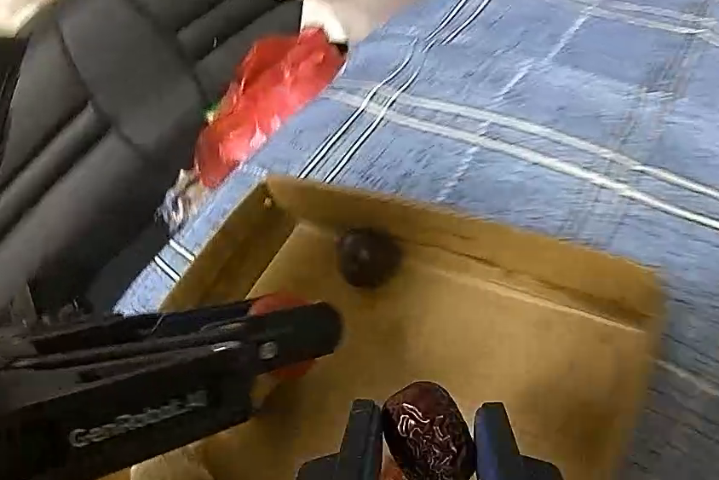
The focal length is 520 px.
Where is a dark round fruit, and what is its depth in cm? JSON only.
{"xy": [365, 255], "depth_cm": 23.4}
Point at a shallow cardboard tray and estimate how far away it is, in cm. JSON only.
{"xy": [549, 328], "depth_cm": 20.9}
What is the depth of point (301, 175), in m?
0.302
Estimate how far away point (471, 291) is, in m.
0.228
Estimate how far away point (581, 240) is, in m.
0.227
